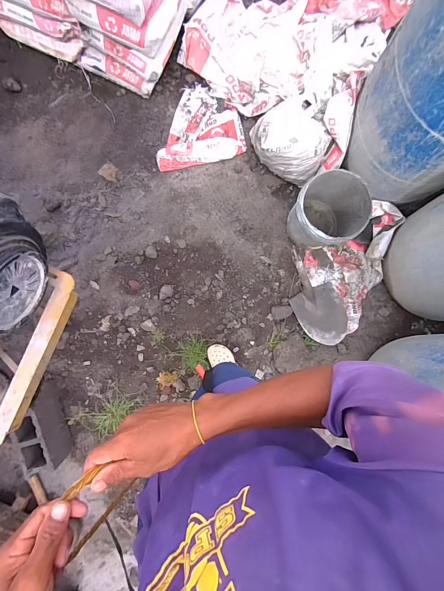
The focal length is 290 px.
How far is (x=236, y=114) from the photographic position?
57.59 inches

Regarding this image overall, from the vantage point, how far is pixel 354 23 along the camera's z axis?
1.328 m

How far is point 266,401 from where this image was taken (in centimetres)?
35.7

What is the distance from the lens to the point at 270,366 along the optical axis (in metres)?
1.380

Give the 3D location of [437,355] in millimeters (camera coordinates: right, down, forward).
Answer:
(693, 194, 941)

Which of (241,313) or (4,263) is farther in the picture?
(241,313)

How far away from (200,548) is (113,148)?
5.286 ft

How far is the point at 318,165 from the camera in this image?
4.496ft

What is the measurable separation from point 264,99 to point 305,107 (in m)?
0.331

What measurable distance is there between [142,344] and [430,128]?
134.6cm

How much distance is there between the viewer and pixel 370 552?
16.6cm

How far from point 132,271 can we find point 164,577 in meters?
1.213

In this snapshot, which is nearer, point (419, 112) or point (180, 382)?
point (419, 112)

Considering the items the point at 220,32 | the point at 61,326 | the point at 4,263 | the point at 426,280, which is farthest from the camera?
the point at 220,32

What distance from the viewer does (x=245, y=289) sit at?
56.16 inches

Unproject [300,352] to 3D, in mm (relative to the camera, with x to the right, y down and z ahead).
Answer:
(361, 260, 1342)

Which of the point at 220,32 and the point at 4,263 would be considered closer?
the point at 4,263

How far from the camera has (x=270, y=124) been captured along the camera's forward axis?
1.241 metres

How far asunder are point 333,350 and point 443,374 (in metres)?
0.583

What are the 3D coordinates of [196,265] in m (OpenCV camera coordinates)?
(-0.125, -0.145, 1.422)

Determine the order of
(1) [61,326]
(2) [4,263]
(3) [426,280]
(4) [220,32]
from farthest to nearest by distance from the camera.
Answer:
1. (4) [220,32]
2. (3) [426,280]
3. (1) [61,326]
4. (2) [4,263]

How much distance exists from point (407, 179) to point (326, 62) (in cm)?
68.0

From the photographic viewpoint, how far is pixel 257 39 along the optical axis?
134.7 centimetres
